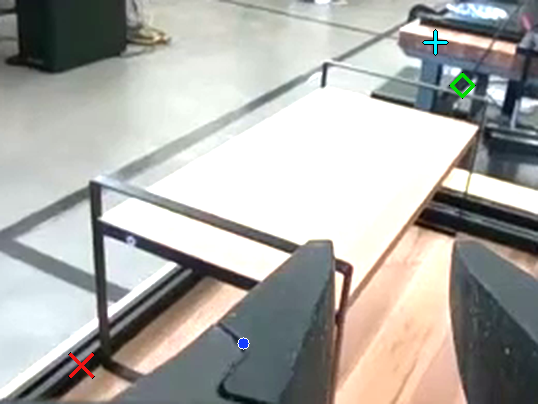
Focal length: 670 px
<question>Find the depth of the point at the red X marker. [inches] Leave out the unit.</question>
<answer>22.5</answer>
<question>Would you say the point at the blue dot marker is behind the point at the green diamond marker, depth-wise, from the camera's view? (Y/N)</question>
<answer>N</answer>
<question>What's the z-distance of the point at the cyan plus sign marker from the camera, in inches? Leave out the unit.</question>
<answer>71.2</answer>
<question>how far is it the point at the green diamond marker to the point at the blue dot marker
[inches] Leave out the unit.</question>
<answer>95.5</answer>
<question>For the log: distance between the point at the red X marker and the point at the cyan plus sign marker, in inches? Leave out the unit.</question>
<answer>58.9</answer>
